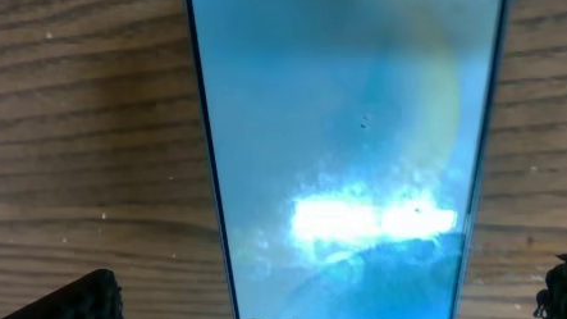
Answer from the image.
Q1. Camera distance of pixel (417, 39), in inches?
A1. I'd estimate 3.8 inches.

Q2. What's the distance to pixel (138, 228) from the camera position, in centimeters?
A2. Looks like 14.5 centimeters.

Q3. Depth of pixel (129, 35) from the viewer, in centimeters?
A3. Maybe 11.3 centimeters.

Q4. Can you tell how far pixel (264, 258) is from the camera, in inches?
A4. Roughly 5.3 inches from the viewpoint.

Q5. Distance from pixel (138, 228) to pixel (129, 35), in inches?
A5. The distance is about 2.5 inches.

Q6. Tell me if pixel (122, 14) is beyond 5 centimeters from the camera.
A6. Yes.

